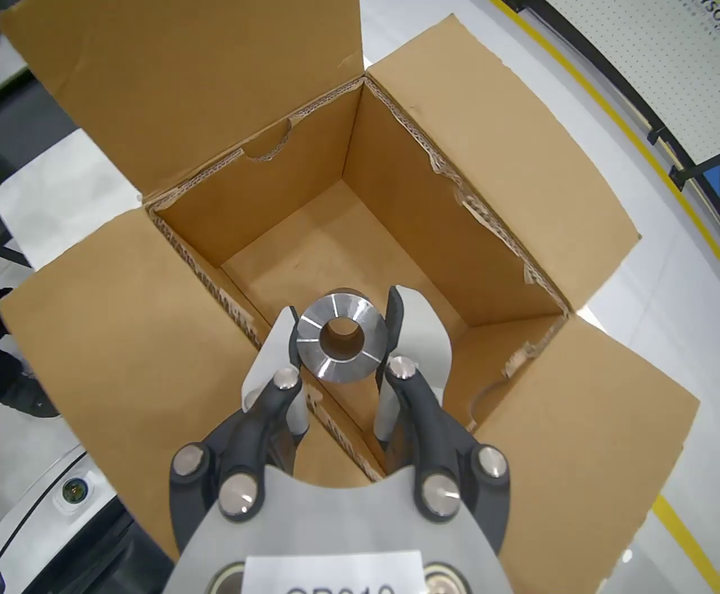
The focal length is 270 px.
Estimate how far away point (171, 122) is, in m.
0.171
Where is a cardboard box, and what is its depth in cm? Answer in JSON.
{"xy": [421, 185], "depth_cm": 29.3}
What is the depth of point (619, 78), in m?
1.474
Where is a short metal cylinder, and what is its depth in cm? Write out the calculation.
Location: (343, 372)
Edge pixels: (341, 291), (341, 383)
Apparent span = 383 − 291 = 92 px
Real span ≈ 3.8 cm
Depth = focal length × real span / apparent span = 270 × 3.8 / 92 = 11.2 cm
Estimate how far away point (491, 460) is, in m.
0.069
